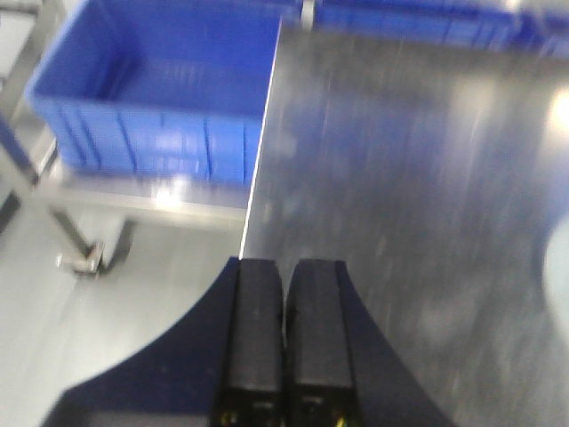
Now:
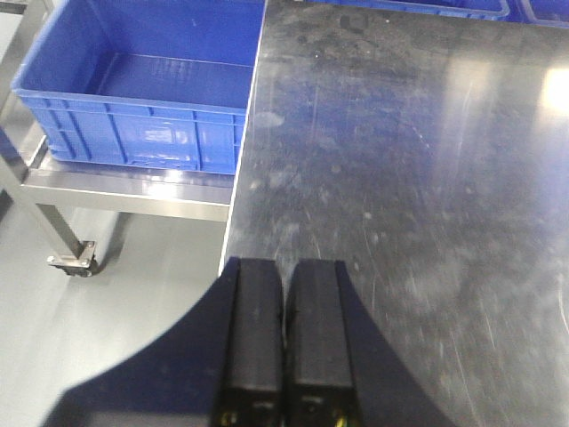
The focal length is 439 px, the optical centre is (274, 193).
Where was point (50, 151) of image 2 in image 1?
[60, 156]
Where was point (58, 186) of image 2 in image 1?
[68, 189]
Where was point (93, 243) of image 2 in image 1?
[101, 245]
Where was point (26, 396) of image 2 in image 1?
[32, 395]
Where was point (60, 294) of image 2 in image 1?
[67, 293]
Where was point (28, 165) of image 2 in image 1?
[39, 169]
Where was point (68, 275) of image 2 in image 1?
[75, 275]
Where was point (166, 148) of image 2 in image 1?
[176, 154]
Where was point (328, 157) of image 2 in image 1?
[341, 179]
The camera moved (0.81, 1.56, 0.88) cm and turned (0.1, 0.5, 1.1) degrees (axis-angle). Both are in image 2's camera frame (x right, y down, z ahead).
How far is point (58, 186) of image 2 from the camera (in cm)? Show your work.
Match in image 1: (68, 189)
Lens distortion: small
Without the rotation = (68, 189) rotated by (-0.1, -0.5, -1.1) degrees = (63, 194)
Parallax in y = 194 − 186 = 8 px, too small to triangulate
Estimated depth ≈ 78.1 cm
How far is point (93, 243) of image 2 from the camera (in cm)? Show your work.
Match in image 1: (101, 245)
Lens distortion: small
Without the rotation = (101, 245) rotated by (-0.1, -0.5, -1.1) degrees = (98, 249)
Parallax in y = 249 − 243 = 6 px, too small to triangulate
Estimated depth ≈ 108.9 cm
